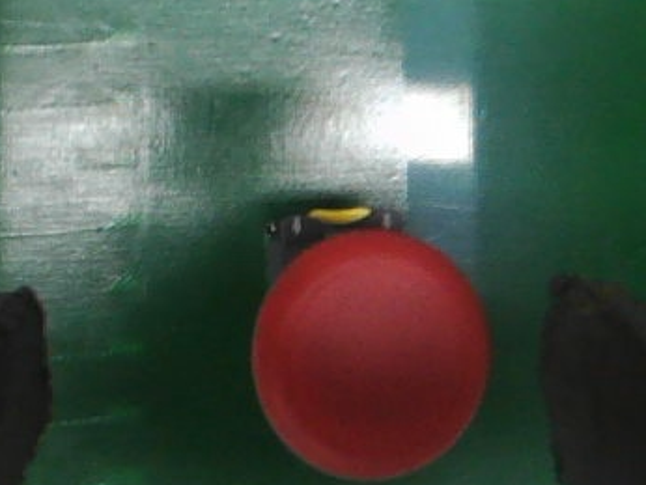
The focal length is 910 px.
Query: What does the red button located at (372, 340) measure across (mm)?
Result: 43 mm.
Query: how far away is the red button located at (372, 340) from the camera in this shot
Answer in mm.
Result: 160 mm.
